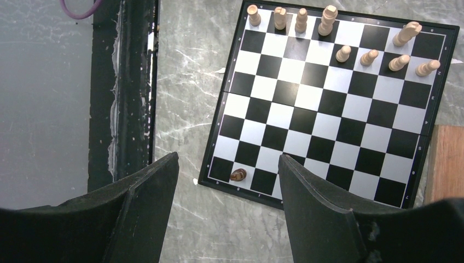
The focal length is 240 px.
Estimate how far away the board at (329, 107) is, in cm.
31.3
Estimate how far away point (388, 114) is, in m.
0.30
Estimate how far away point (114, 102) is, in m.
0.40
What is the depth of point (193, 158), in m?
0.37
